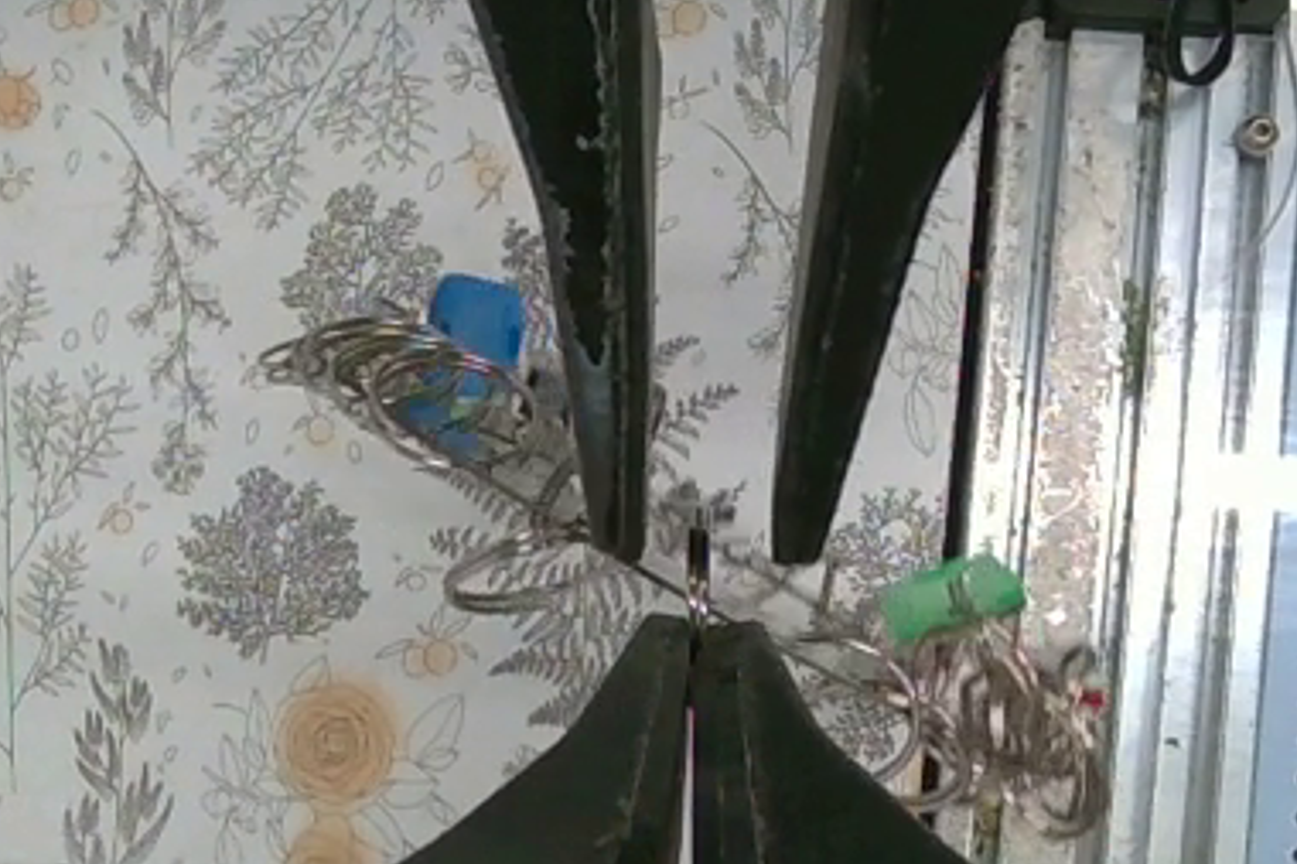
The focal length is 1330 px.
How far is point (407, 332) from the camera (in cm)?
41.6
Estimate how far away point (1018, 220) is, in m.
0.40
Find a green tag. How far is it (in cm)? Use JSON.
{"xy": [971, 589], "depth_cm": 38.4}
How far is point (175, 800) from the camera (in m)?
0.42
